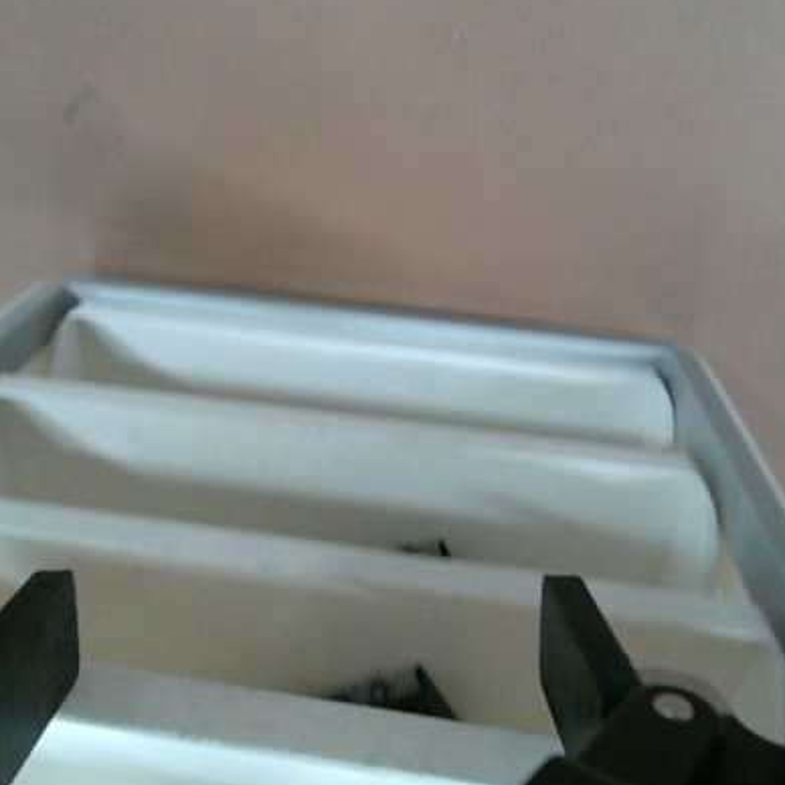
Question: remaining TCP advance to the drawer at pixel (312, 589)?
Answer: Still 4.6 centimeters.

